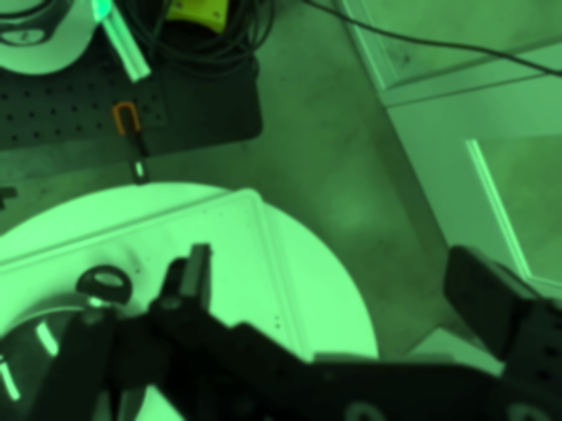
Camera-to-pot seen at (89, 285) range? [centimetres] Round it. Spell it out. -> sixty-two centimetres
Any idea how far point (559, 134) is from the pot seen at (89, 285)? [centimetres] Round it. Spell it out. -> one hundred nineteen centimetres
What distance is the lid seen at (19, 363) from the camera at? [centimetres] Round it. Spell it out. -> sixty-nine centimetres
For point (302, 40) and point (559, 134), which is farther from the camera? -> point (302, 40)
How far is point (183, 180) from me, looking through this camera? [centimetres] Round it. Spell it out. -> one hundred fifty centimetres
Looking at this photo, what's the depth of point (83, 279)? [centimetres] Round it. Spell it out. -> sixty-three centimetres
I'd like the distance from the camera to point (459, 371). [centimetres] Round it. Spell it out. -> ten centimetres
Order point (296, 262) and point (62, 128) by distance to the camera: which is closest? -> point (62, 128)
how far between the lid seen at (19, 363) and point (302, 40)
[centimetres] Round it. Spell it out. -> one hundred thirty-seven centimetres
